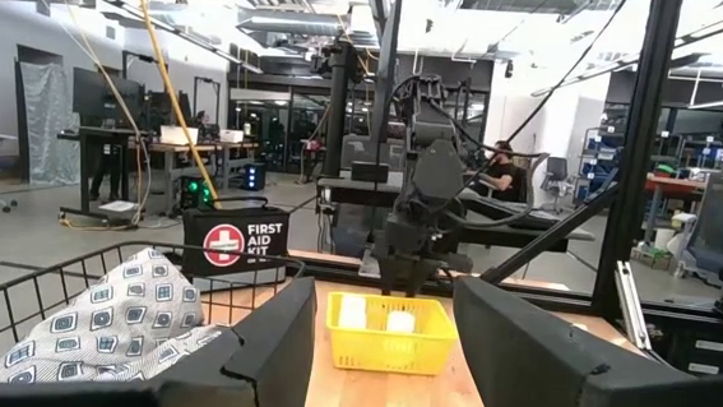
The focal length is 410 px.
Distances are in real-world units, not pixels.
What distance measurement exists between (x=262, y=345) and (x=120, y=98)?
12.536 ft

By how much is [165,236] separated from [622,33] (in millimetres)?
4668

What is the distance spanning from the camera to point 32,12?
13.930 ft

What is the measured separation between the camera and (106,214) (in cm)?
320.9

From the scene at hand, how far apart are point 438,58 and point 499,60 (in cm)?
67.2

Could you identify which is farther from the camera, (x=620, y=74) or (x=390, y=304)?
(x=620, y=74)

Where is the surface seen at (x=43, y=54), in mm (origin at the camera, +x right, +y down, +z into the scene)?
(-3419, -1605, 4333)

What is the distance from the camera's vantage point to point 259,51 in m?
5.045

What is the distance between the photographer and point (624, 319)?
0.684 meters

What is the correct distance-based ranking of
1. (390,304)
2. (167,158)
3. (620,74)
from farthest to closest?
(620,74) → (167,158) → (390,304)

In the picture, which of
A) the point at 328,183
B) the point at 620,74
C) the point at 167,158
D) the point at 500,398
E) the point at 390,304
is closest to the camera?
the point at 500,398

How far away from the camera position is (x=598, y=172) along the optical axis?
4.355 metres

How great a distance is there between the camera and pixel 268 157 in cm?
518.5

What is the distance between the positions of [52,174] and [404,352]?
198.80 inches

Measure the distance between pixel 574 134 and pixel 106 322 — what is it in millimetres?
4950

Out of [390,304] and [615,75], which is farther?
[615,75]

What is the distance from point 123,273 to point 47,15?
5.424 m

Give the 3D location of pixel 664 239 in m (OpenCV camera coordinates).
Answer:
(2.784, 0.331, 3.843)

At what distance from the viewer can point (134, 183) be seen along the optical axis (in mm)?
3531

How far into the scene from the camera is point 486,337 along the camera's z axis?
0.285 ft

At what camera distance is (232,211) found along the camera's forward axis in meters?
0.649

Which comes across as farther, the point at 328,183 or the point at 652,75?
the point at 328,183

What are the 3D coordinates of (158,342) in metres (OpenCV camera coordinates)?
(-0.196, 0.134, 0.385)
